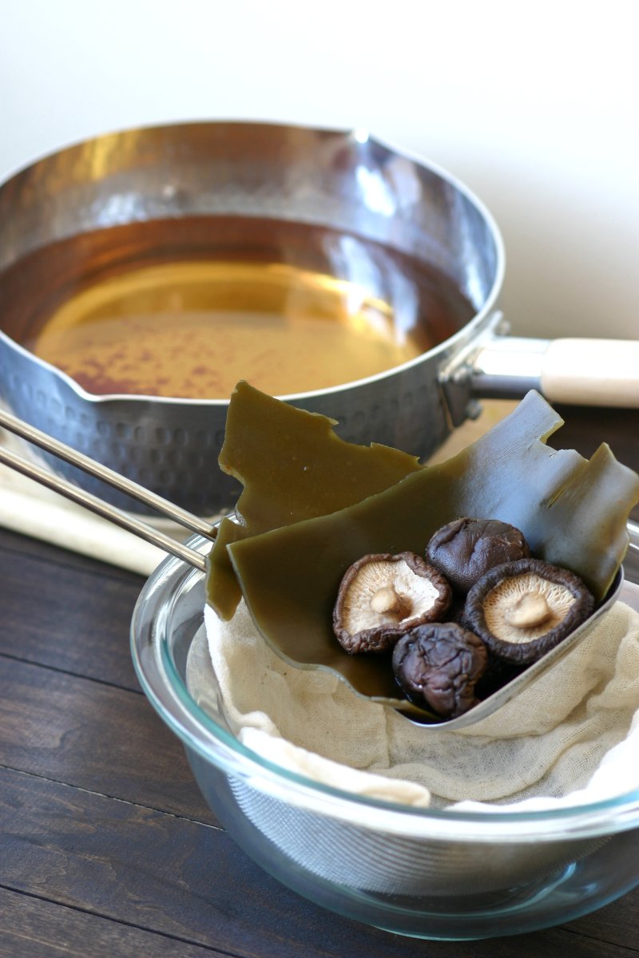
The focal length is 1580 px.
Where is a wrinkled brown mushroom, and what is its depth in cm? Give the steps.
Pixel: (526, 608)
Edge pixels: (464, 623), (590, 594)
Span in pixels = √((590 − 464)² + (623 − 594)²) = 129 px
True span ≈ 4.4 cm
Distance = focal length × true span / span in pixels = 1580 × 4.4 / 129 = 53.9 cm
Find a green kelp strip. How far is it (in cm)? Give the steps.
Pixel: (288, 476)
Edge pixels: (208, 578), (336, 436)
Span in pixels = √((336 − 208)² + (578 − 436)²) = 191 px
True span ≈ 7.1 cm
Distance = focal length × true span / span in pixels = 1580 × 7.1 / 191 = 58.7 cm
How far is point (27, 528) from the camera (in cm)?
76.9
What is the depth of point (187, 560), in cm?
57.2
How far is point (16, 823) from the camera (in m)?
0.610
